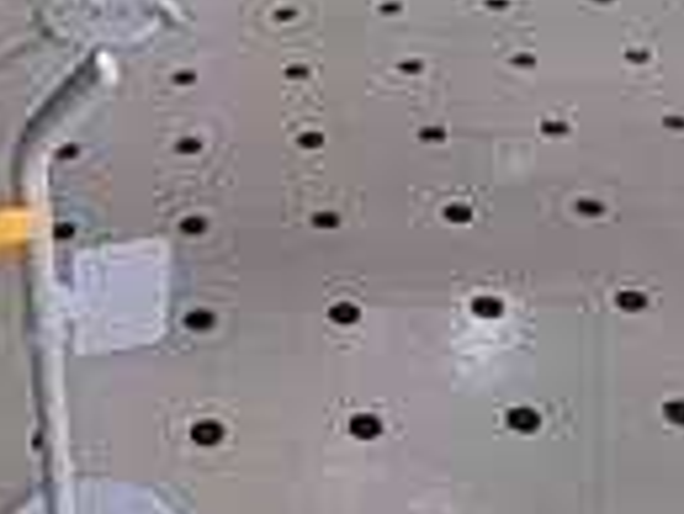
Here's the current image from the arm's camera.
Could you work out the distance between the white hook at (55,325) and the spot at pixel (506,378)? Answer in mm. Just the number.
109
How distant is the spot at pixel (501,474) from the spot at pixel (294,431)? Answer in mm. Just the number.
37
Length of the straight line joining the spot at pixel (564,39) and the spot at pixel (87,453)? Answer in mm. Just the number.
177
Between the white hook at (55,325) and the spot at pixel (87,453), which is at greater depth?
spot at pixel (87,453)
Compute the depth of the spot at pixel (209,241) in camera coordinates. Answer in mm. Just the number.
248
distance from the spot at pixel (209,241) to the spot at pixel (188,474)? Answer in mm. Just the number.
62
